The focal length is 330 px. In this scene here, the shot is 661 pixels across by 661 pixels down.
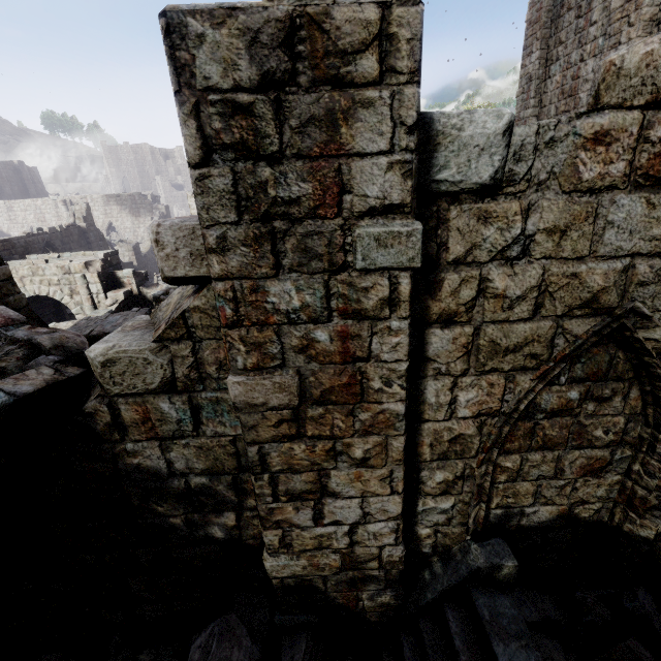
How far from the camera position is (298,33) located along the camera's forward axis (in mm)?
1637

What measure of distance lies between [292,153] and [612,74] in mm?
2598

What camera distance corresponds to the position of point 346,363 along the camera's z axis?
7.77 ft

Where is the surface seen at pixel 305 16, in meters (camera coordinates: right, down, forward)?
(-0.12, -1.53, 1.61)

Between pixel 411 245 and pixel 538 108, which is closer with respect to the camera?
pixel 411 245

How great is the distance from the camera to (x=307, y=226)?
1.99 m

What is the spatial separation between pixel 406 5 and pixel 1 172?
57.1 meters

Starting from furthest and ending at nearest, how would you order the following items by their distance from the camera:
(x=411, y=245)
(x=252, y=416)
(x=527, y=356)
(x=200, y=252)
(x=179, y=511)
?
(x=179, y=511)
(x=527, y=356)
(x=252, y=416)
(x=200, y=252)
(x=411, y=245)

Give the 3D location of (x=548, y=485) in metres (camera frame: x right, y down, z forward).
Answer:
(2.49, 1.77, 3.77)

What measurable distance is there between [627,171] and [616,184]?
0.09m

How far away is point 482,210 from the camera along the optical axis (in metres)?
2.32

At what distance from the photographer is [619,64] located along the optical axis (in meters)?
2.43

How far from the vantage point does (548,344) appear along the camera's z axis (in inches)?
109

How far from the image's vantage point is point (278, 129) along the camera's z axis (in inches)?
70.6

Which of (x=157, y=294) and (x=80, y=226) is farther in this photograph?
(x=80, y=226)

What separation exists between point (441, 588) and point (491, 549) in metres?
0.67

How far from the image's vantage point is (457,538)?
12.0 ft

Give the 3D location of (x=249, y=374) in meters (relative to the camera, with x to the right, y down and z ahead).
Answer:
(-0.58, 0.31, 2.37)

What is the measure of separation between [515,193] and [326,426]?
7.09ft

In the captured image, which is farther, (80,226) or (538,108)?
(80,226)

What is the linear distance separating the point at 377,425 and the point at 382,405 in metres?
0.19

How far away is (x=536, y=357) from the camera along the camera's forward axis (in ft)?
9.20

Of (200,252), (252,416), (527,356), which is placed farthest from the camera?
(527,356)
